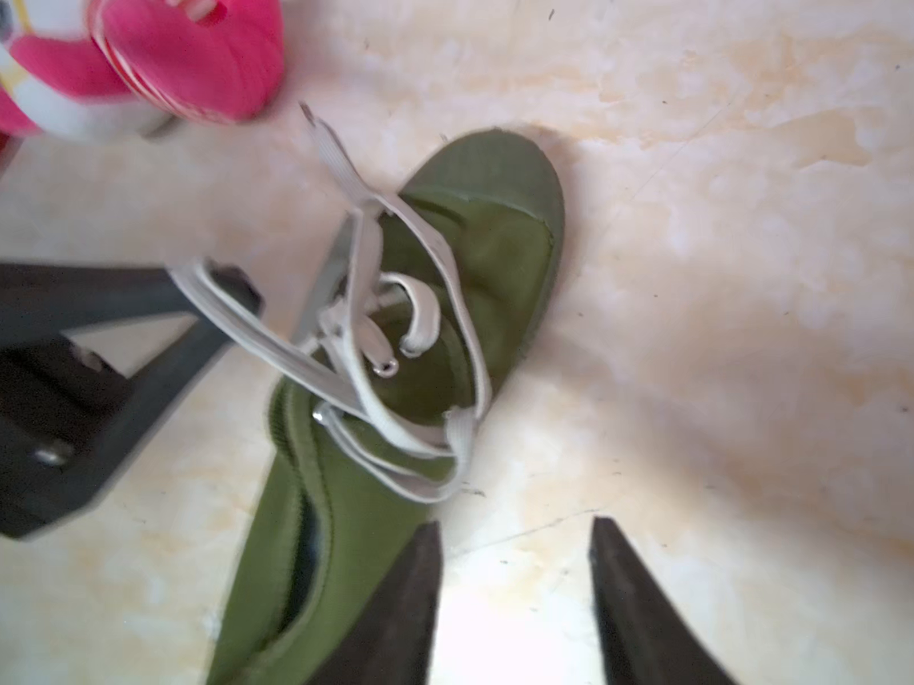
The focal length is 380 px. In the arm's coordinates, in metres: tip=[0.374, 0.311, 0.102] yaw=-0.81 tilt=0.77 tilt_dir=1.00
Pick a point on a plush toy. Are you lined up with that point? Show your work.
Plush toy: at (101, 67)
Spot straight below the gripper: (556, 508)
Offset right in the picture ≈ -0.255 m
Offset up in the picture ≈ 0.228 m
Picture right, in the arm's axes = (cos(yaw), sin(yaw)) = (cos(-0.81), sin(-0.81)) = (0.689, -0.724)
Picture up, in the arm's axes = (-sin(yaw), cos(yaw)) = (0.724, 0.689)
Move = offset right · picture right + offset up · picture up = -0.255 · (0.689, -0.724) + 0.228 · (0.724, 0.689) = (-0.011, 0.342) m
Goal = tip + move = (0.374, 0.311) + (-0.011, 0.342) = (0.363, 0.653) m
Length of the move = √((-0.011)² + 0.342²) = 0.342 m
Lined up (within 0.02 m)? 0.342 ≥ 0.02, so no
